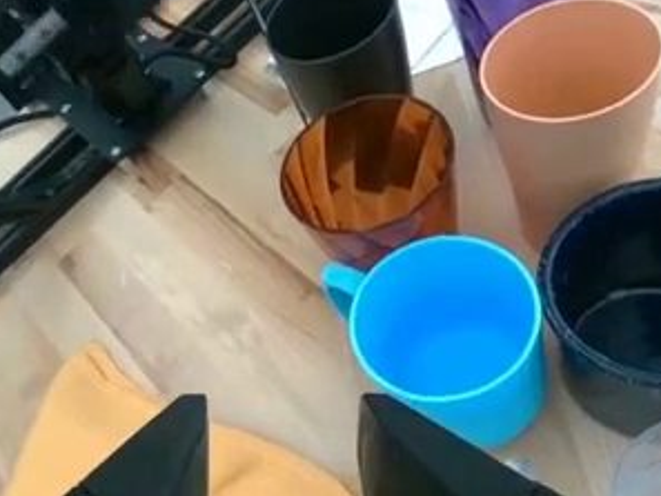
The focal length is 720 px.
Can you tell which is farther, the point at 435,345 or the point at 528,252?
the point at 528,252

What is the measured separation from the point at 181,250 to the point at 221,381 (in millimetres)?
134

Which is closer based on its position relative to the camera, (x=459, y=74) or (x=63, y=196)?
(x=459, y=74)

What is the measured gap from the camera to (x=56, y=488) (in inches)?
18.17

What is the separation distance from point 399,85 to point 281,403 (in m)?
0.220

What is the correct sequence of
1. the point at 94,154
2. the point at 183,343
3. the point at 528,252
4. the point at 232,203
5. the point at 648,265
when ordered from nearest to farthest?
the point at 648,265 → the point at 528,252 → the point at 183,343 → the point at 232,203 → the point at 94,154

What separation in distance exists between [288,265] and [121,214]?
185 millimetres

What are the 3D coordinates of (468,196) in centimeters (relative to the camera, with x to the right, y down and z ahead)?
(8.8, -3.2, 49.6)

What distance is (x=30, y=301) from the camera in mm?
619

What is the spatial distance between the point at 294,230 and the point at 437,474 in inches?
19.49

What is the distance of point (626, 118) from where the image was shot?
0.343 meters

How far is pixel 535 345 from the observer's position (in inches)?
12.76

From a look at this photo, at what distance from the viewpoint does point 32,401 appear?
555 mm

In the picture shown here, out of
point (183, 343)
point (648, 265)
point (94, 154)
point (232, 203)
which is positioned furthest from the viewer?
point (94, 154)

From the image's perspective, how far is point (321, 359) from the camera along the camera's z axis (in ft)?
1.645

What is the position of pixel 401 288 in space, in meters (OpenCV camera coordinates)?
(0.035, 0.021, 0.381)

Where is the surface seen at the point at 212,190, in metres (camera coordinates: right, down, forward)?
(-0.104, -0.050, 0.623)

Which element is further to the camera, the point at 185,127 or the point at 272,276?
the point at 185,127

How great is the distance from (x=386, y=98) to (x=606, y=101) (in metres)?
0.111

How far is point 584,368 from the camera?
0.334m

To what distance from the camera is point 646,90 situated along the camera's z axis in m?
0.336

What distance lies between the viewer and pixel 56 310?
0.601 m

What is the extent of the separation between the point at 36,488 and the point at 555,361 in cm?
34.5
